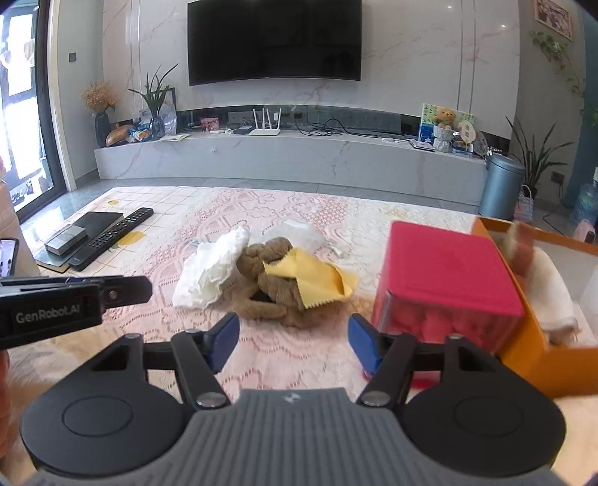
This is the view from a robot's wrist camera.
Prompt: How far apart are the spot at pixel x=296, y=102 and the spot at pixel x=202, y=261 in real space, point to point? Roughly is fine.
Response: The direct distance between the spot at pixel x=296, y=102 and the spot at pixel x=202, y=261 works out to 172 centimetres.

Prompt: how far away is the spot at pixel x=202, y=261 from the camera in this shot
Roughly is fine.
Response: The scene depth at the spot at pixel x=202, y=261 is 36 centimetres.

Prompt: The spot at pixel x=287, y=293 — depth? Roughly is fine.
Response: The distance between the camera and the spot at pixel x=287, y=293 comes out to 29 centimetres.

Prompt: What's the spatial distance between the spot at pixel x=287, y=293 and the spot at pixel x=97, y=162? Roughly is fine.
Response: As the crow flies, the spot at pixel x=287, y=293 to the spot at pixel x=97, y=162 is 271 centimetres.

